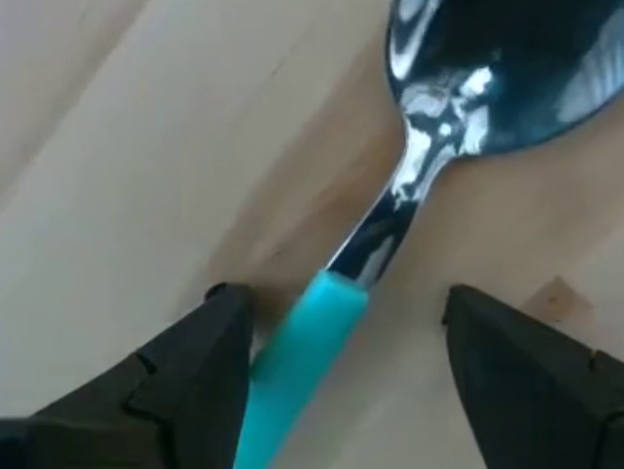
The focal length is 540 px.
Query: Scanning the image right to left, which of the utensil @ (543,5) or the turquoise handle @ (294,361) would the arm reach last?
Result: the turquoise handle
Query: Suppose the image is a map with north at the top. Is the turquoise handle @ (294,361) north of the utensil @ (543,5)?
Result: no
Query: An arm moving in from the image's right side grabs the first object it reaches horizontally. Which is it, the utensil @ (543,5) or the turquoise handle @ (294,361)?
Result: the utensil
